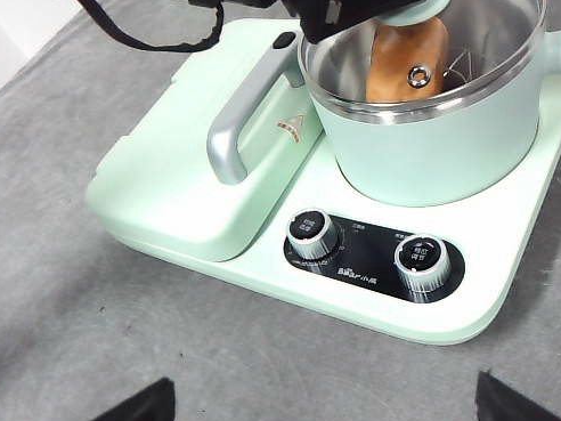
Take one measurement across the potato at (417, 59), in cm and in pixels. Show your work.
Actual size ≈ 4.8 cm
Edges: (370, 56), (444, 61)
Apparent size = sqrt((444 - 370)^2 + (61 - 56)^2) = 74 px
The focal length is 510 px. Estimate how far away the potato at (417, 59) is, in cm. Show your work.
Distance from the camera = focal length * actual size / apparent size = 510 * 4.8 / 74 = 33.1 cm
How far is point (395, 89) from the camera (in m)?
0.327
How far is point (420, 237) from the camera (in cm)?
32.9
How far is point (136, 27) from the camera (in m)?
0.799
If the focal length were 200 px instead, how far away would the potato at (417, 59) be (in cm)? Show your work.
Distance from the camera = focal length * actual size / apparent size = 200 * 4.8 / 74 = 13.0 cm
